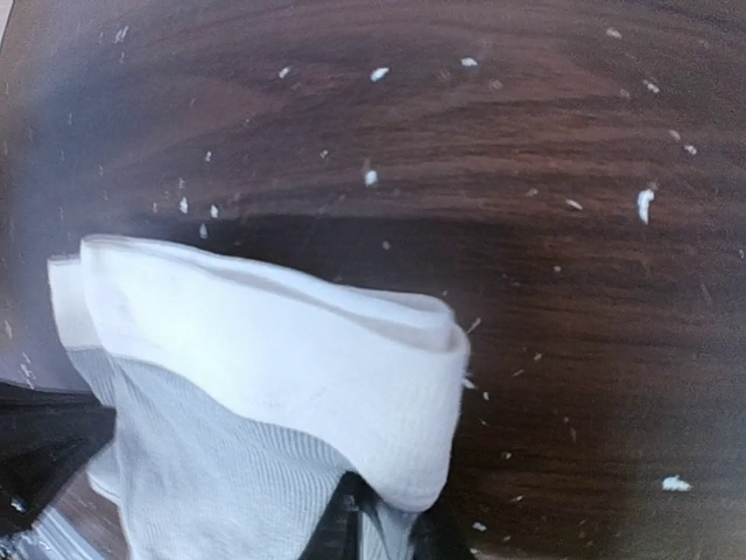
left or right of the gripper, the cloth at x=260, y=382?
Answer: left
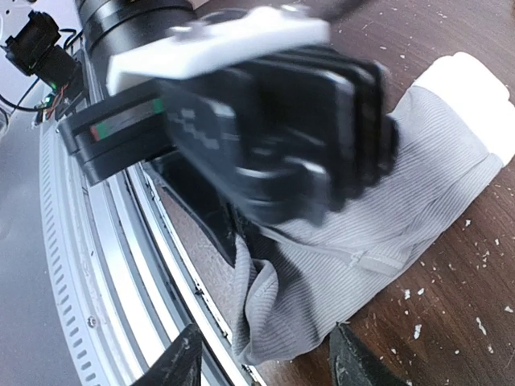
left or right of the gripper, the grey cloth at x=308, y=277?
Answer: right
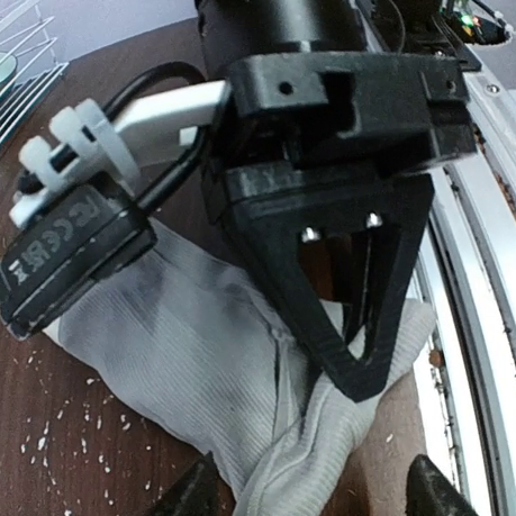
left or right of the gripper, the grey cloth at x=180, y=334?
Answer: left
